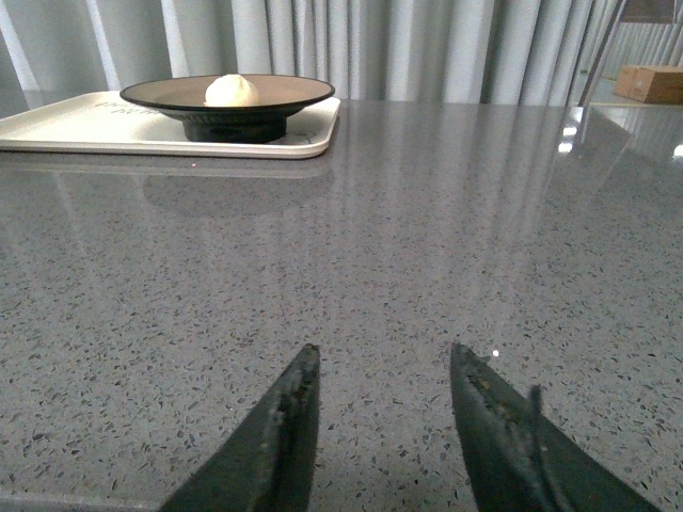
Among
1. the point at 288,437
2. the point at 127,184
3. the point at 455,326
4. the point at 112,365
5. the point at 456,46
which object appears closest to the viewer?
the point at 288,437

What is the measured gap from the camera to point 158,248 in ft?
0.851

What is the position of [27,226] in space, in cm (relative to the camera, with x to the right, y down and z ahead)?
(-21.2, -2.3, 28.3)

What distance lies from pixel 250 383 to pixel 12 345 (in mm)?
109

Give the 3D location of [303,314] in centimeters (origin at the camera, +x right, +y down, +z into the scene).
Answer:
(-1.8, 2.5, 20.4)

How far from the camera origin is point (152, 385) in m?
0.165

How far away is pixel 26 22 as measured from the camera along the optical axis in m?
0.665

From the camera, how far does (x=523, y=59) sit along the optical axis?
2.113ft

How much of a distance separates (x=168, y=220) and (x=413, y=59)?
1.716 feet

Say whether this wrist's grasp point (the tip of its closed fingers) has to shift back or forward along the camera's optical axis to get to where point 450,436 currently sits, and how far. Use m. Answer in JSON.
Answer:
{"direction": "forward", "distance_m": 0.046}

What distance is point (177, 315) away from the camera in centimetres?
20.2

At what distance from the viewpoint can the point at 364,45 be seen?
0.649 m

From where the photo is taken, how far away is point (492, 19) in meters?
0.636

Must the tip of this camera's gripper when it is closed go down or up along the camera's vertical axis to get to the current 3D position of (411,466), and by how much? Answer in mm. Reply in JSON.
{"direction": "down", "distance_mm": 44}

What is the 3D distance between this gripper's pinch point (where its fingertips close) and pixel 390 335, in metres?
0.093

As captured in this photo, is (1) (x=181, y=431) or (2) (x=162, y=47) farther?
(2) (x=162, y=47)

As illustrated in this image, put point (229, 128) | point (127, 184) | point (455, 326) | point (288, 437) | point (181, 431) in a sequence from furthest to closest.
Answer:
point (229, 128) → point (127, 184) → point (455, 326) → point (181, 431) → point (288, 437)

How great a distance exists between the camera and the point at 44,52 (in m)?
0.691

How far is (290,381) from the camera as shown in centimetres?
8.2

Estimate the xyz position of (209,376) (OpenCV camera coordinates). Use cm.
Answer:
(-5.3, 4.6, 16.9)

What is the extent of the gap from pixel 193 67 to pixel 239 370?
2.114 feet

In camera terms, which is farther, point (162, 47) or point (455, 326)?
point (162, 47)

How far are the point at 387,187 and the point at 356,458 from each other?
0.250 meters

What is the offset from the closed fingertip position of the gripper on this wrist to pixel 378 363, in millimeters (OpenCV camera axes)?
(7, 20, 76)

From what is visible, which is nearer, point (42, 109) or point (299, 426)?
point (299, 426)

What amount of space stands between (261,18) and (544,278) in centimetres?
60.1

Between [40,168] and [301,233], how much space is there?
0.280 m
